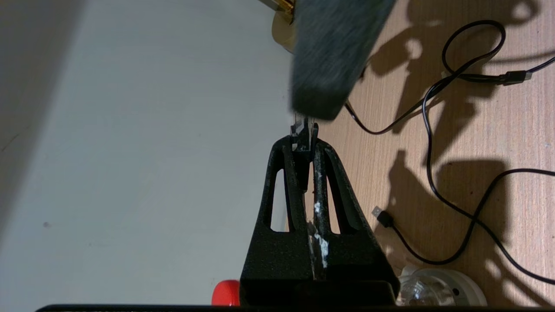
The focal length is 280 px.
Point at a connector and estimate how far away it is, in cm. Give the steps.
Location: (384, 218)
Edges: (374, 208), (391, 225)
Size in the image = √((391 − 374)² + (225 − 208)²) = 24 px
Real size ≈ 3.4 cm
Depth = focal length × real size ÷ size in the image = 280 × 3.4 ÷ 24 = 39.7 cm
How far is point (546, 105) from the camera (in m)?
0.27
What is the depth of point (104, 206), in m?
0.38
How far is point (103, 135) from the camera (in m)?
0.38
